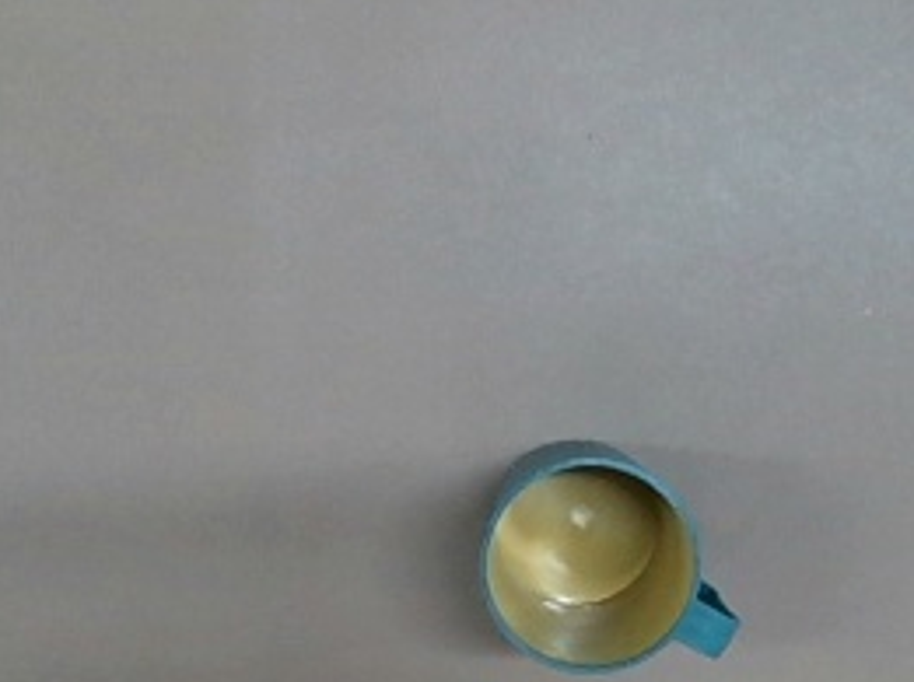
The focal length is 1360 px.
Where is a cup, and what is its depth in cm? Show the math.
Pixel: (593, 582)
Opposite edges: (587, 441), (619, 670)
Apparent size = sqrt((619 - 587)^2 + (670 - 441)^2) = 231 px
True size ≈ 9.6 cm
Distance from the camera = focal length * true size / apparent size = 1360 * 9.6 / 231 = 56.5 cm
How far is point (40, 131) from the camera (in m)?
0.576
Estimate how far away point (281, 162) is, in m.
0.575
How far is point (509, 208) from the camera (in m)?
0.575
